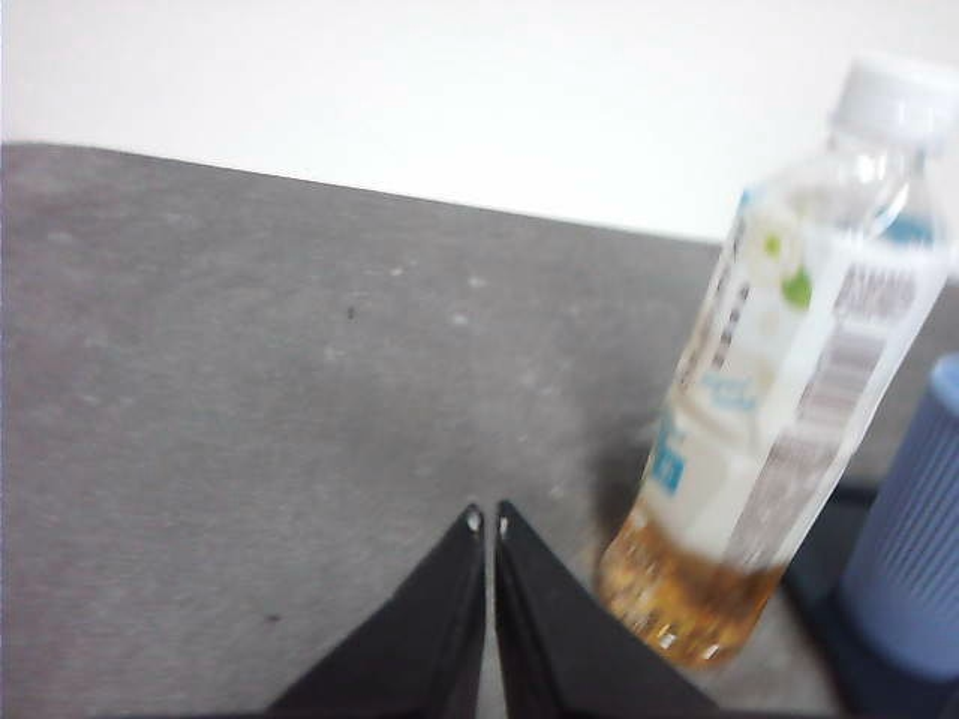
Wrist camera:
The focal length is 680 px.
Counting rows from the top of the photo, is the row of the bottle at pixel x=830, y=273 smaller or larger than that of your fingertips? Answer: smaller
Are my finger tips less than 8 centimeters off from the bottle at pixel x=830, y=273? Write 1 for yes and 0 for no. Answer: 0
